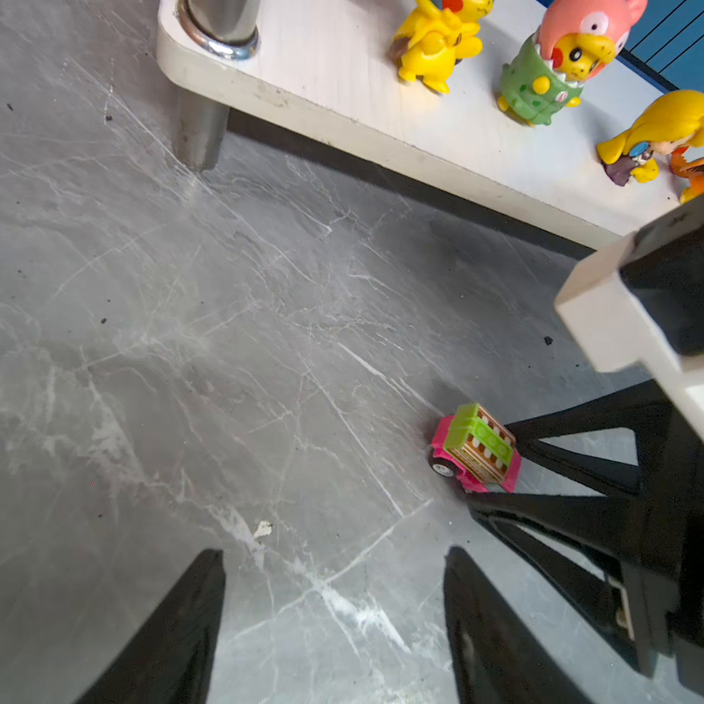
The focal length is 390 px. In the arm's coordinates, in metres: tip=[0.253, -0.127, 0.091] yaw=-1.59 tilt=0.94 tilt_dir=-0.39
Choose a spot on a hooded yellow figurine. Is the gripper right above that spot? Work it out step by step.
Hooded yellow figurine: at (679, 121)
Going straight down, the gripper lands at: (242, 550)
Error right in the image ~ 0.210 m
Error up in the image ~ 0.211 m
Image right, in the arm's axes = (cos(yaw), sin(yaw)) = (cos(-1.59), sin(-1.59)) = (-0.019, -1.000)
Image up, in the arm's axes = (-sin(yaw), cos(yaw)) = (1.000, -0.019)
Move = error right * image right + error up * image up = 0.210 * (-0.019, -1.000) + 0.211 * (1.000, -0.019) = (0.207, -0.214) m
New position = tip + move = (0.253, -0.127) + (0.207, -0.214) = (0.460, -0.341) m
Length of the move = sqrt(0.207**2 + (-0.214)**2) = 0.298 m
Lined up (within 0.02 m)? 0.298 >= 0.02, so no
